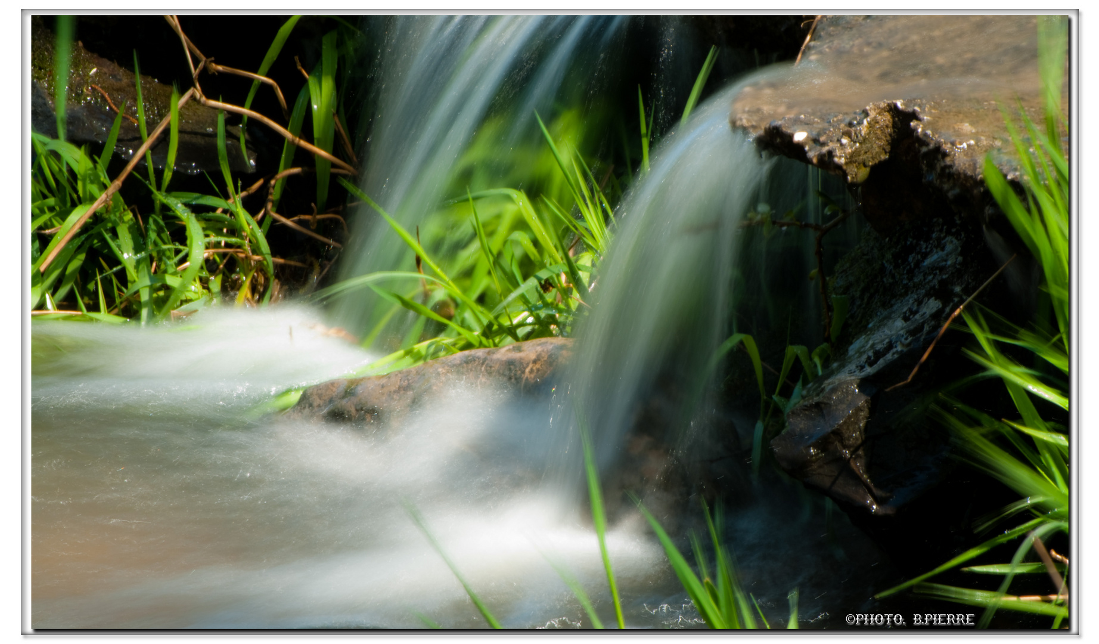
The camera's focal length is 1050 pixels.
Query: does the brown rock at pixel x=902, y=108 sit further than 48 cm away from the lens
Result: Yes.
Query: How much greater is the camera distance to the spot at x=523, y=528 than to the spot at x=1063, y=468?
Result: Around 21.1 cm.
Query: What is the distance between the camera and the spot at x=944, y=409?
Result: Around 72.7 cm.
Query: What distance is there between the spot at x=331, y=533 and the brown rock at pixel x=902, y=108?
Result: Around 55.1 cm.
Query: What is the true 3D distance from the spot at x=1063, y=468 to the spot at x=944, y=409?
Result: Around 8.5 cm.
Query: Estimate the distance between the camera and the spot at x=331, y=533.
Result: Around 86.0 cm.
